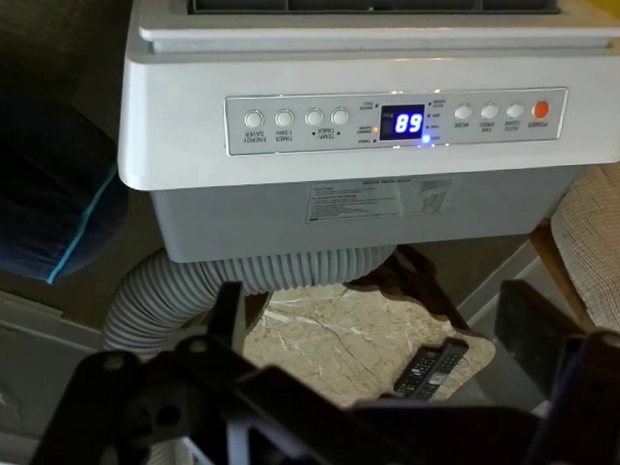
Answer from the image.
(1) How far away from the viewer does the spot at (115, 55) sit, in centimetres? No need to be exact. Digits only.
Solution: 57
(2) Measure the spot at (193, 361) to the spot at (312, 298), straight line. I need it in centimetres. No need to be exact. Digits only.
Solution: 75
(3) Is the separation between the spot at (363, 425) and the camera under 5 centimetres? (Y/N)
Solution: N.
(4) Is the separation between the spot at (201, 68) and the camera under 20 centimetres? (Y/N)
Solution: N.
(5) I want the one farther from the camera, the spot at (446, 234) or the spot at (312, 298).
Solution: spot at (312, 298)
